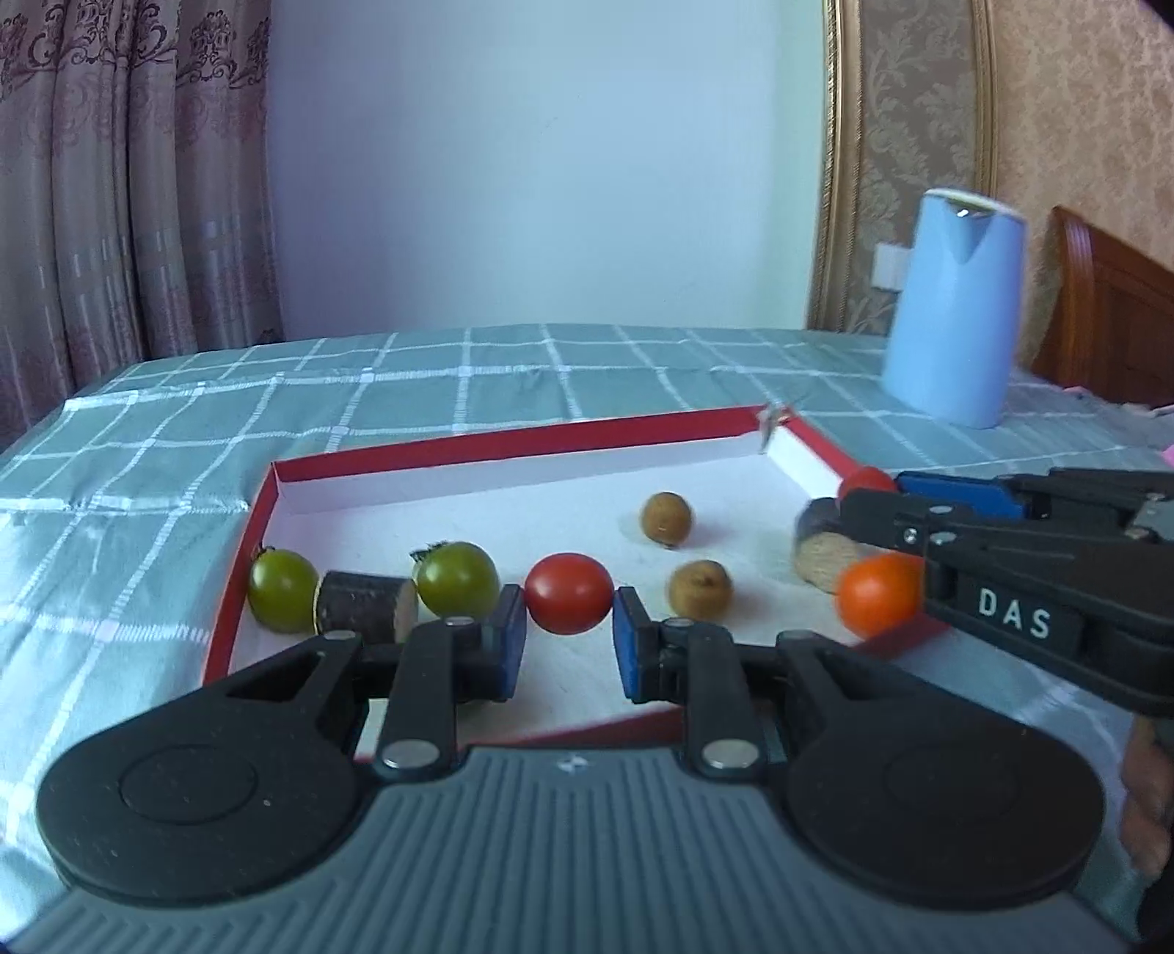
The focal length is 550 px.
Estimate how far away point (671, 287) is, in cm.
109.6
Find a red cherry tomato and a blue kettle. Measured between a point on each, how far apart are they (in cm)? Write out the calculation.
Red cherry tomato: pixel (569, 588), depth ≈ 14.3 cm
Blue kettle: pixel (955, 326), depth ≈ 42.8 cm
Offset across the image ≈ 41.4 cm
Depth offset = 42.8 - 14.3 = 28.5 cm
Distance = √(offset across the image² + depth offset²) = √(41.4² + 28.5²) = 50.3 cm
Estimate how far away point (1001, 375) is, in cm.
43.0
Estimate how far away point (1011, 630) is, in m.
0.083
